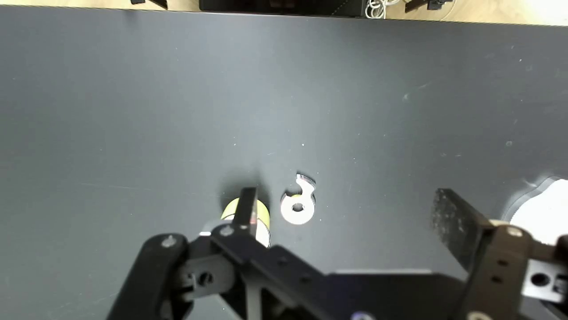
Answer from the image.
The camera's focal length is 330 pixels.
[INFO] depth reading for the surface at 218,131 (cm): 57
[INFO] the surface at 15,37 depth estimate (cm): 52
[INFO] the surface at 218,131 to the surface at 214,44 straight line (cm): 14
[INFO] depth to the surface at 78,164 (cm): 59
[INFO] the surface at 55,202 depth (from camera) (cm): 61
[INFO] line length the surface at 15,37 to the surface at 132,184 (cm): 30
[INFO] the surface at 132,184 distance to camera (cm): 60
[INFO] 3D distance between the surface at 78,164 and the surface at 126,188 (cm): 9
